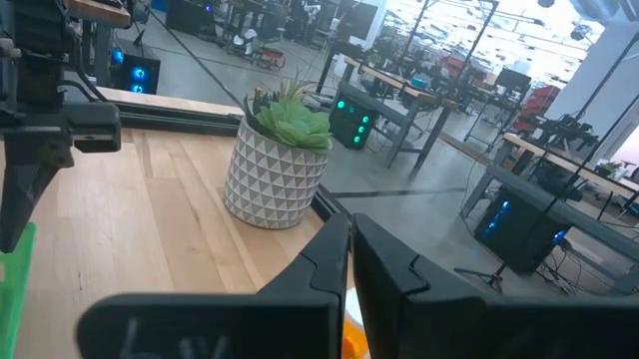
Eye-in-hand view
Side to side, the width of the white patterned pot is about 12.1 cm.
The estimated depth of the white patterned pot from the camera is 41.1 cm.
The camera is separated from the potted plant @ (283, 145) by 39.9 cm.
